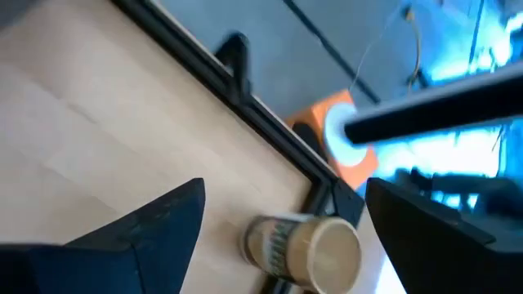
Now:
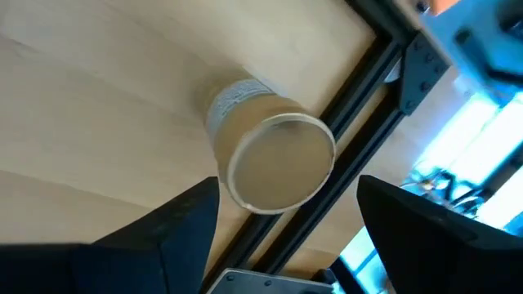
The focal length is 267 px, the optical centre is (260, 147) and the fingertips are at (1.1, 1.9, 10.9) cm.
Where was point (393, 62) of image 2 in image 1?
[327, 198]
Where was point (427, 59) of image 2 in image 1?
[350, 197]
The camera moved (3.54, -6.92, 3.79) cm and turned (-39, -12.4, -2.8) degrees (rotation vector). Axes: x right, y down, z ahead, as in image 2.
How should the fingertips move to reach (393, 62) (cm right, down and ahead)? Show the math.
In image 1: (327, 198)
Lens distortion: small
Corrected for the turn = (327, 198) rotated by (39, 12.4, 2.8) degrees = (409, 5)
Disparity in y = 5 - 62 = -57 px
Pixels from centre = 5 - 147 = -142 px
Depth = (focal length * move down - pixels from centre * move ahead) / disparity = (267 * (-6.92) - (-142) * 3.79) / (-57) = (-1847.64 - (-538.18)) / (-57) = -1309.46 / (-57) = 23.0 cm
Right of the camera ~ 11.6 cm
Down from the camera ~ -7.4 cm
From the fingertips = (right, down, depth) - fingertips = (11.6, -7.4, 23.0) - (1.1, 1.9, 10.9) = (10.5, -9.3, 12.1) cm
Between the fingers? no
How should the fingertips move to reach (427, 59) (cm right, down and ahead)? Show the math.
In image 1: (350, 197)
Lens distortion: small
Corrected for the turn = (350, 197) rotated by (39, 12.4, 2.8) degrees = (440, 4)
Disparity in y = 4 - 59 = -55 px
Pixels from centre = 4 - 147 = -143 px
Depth = (focal length * move down - pixels from centre * move ahead) / disparity = (267 * (-6.92) - (-143) * 3.79) / (-55) = (-1847.64 - (-541.97)) / (-55) = -1305.67 / (-55) = 23.7 cm
Right of the camera ~ 15.0 cm
Down from the camera ~ -8.0 cm
From the fingertips = (right, down, depth) - fingertips = (15.0, -8.0, 23.7) - (1.1, 1.9, 10.9) = (13.9, -9.9, 12.8) cm
Between the fingers? no
